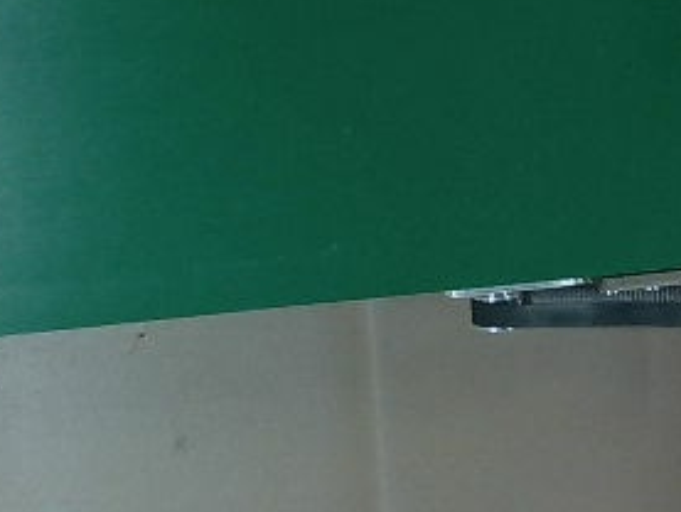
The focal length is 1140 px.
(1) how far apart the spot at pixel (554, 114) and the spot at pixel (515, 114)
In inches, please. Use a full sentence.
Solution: The real-world distance between the spot at pixel (554, 114) and the spot at pixel (515, 114) is approximately 0.5 inches.
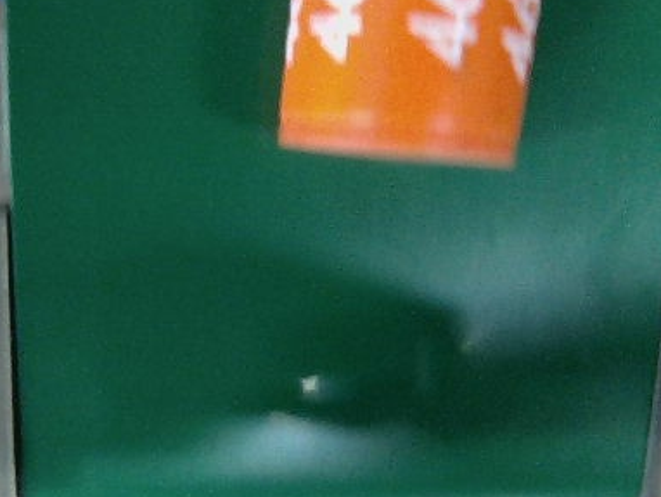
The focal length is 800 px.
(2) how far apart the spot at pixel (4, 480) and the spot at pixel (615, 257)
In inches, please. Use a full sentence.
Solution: The real-world distance between the spot at pixel (4, 480) and the spot at pixel (615, 257) is approximately 6.1 inches.
